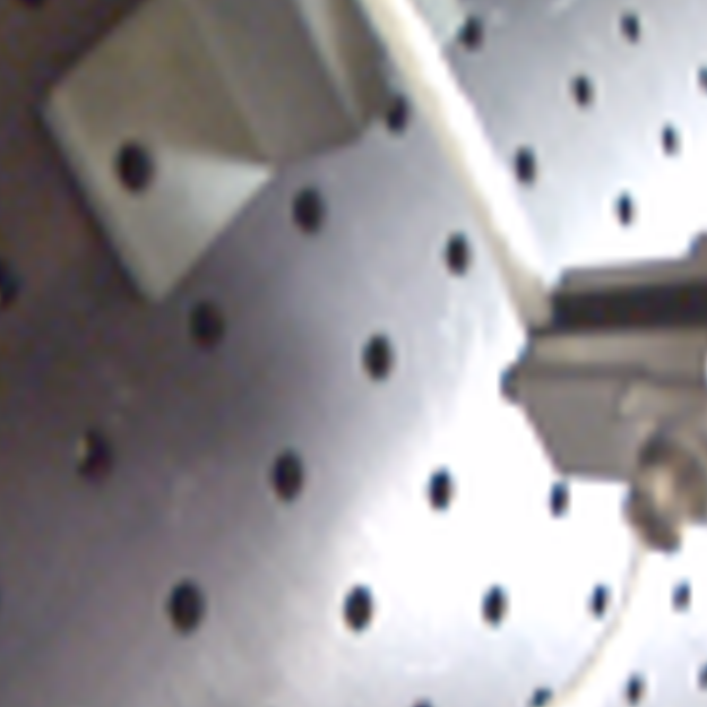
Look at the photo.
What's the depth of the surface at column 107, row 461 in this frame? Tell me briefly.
The range from the camera to the surface at column 107, row 461 is 14 centimetres.
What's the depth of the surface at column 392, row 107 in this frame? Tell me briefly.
The range from the camera to the surface at column 392, row 107 is 17 centimetres.
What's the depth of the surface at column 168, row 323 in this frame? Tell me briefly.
The range from the camera to the surface at column 168, row 323 is 14 centimetres.
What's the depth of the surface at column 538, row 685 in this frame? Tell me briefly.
The range from the camera to the surface at column 538, row 685 is 19 centimetres.
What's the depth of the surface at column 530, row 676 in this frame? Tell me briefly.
The range from the camera to the surface at column 530, row 676 is 19 centimetres.
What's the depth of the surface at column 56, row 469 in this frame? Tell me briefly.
The range from the camera to the surface at column 56, row 469 is 13 centimetres.
